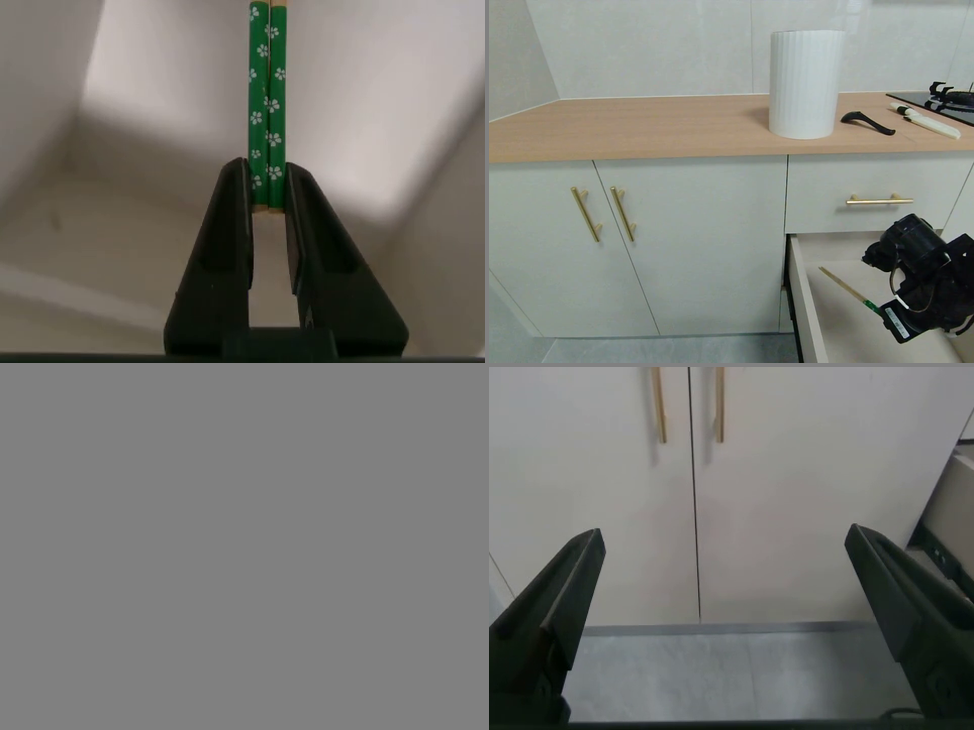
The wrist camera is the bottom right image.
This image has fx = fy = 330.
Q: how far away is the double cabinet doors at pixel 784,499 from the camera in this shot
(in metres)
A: Approximately 0.558 metres.
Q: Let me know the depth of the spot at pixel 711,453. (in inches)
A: Roughly 19.4 inches from the viewpoint.
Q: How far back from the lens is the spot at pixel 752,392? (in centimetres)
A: 44.2 centimetres, roughly.
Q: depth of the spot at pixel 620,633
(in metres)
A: Around 0.828 metres.
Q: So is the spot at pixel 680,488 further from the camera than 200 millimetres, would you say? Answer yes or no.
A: yes
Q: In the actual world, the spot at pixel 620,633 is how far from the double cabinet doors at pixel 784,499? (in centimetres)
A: I'd say 54.6 centimetres.
